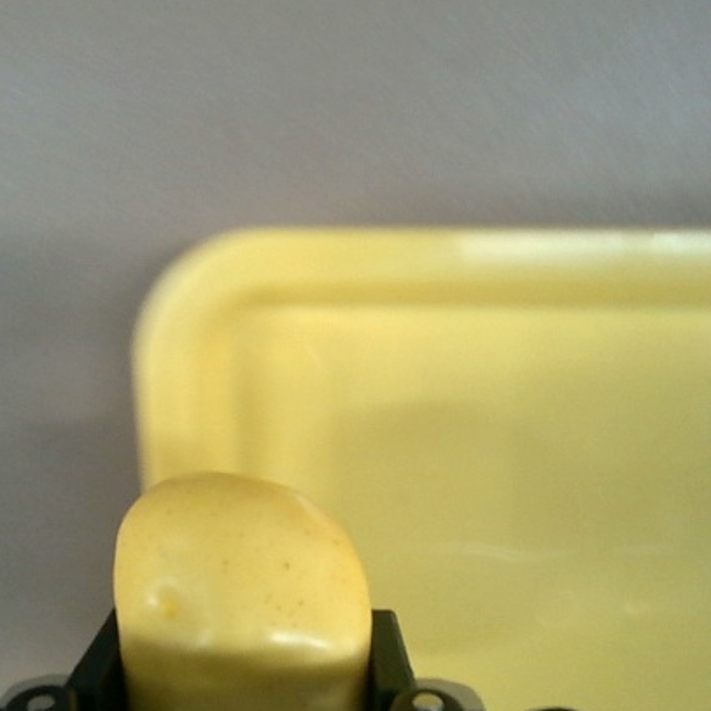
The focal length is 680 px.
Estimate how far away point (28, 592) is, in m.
0.240
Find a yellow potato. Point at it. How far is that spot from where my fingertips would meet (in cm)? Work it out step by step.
Where the fingertips would meet: at (253, 673), depth ≈ 16.4 cm
Yellow potato: at (242, 589), depth ≈ 12.3 cm
Forward = object depth − fingertip depth = 12.3 − 16.4 = -4.1 cm
Right of the fingertips ≈ 0.1 cm
Down from the fingertips ≈ -3.1 cm
Straight-line distance = √(forward² + right² + down²) = √((-4.1)² + 0.1² + (-3.1)²) = 5.1 cm
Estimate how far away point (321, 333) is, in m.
0.210
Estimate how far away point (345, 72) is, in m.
0.187
